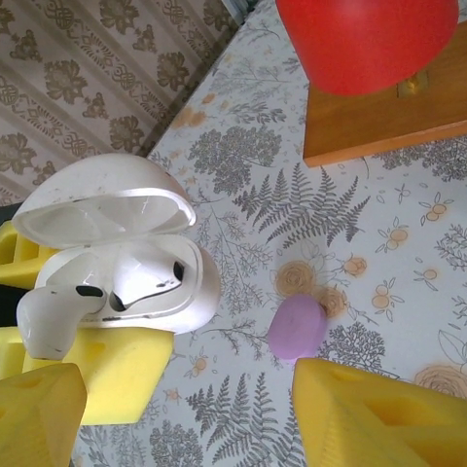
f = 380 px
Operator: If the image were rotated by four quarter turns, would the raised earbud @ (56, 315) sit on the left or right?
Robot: left
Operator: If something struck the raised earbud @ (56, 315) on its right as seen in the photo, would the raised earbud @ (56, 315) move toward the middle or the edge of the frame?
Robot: the edge
